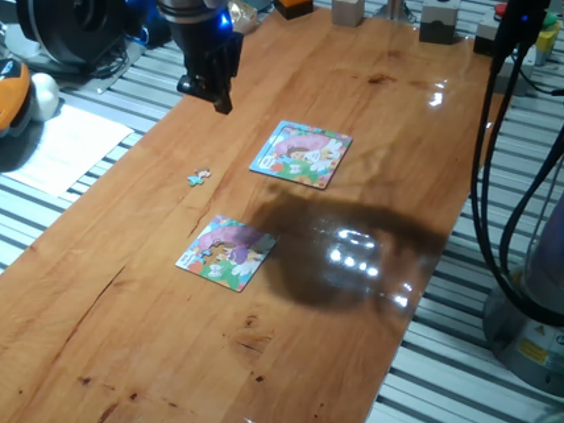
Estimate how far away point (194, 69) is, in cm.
75.0
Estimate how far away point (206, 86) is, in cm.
81.4
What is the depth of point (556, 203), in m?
0.70
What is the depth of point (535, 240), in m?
0.71
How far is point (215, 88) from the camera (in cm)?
80.1
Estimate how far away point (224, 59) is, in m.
0.79
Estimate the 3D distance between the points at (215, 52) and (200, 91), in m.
0.05
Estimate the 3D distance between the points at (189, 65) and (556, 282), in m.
0.51
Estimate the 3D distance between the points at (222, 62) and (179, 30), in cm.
8.8
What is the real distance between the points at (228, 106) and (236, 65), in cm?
6.0
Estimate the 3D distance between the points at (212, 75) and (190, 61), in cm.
3.9
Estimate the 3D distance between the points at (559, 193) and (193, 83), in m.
0.46
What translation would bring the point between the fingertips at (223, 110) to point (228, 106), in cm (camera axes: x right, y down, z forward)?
0.8, -0.5, -0.5
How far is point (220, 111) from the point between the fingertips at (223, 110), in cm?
1.9
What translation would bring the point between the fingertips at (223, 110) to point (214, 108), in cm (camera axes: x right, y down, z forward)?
-1.0, 0.2, -1.9
